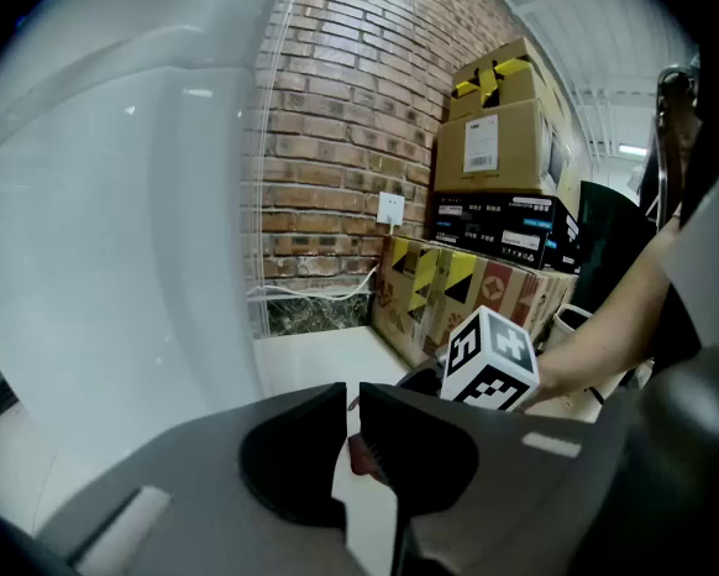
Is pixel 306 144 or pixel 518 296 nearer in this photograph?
pixel 518 296

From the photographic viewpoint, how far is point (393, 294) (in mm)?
496

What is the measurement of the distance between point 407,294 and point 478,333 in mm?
293

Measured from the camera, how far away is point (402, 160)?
486mm

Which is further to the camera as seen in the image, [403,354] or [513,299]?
[403,354]

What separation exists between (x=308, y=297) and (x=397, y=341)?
10.71 inches

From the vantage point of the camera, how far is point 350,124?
397 millimetres

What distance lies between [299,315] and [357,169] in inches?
17.02

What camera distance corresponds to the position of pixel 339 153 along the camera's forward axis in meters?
0.42

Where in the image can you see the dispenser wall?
(117, 225)

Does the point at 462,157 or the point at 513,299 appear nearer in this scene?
the point at 513,299

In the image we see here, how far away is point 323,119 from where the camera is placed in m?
0.37

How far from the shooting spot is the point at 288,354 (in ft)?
1.46

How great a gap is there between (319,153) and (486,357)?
513mm

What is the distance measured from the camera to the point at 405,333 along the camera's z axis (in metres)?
0.45

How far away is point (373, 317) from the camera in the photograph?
600 millimetres

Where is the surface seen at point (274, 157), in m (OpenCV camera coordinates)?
(-0.196, -0.309, 0.362)

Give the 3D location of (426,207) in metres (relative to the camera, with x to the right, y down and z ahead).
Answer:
(0.224, -0.269, 0.575)
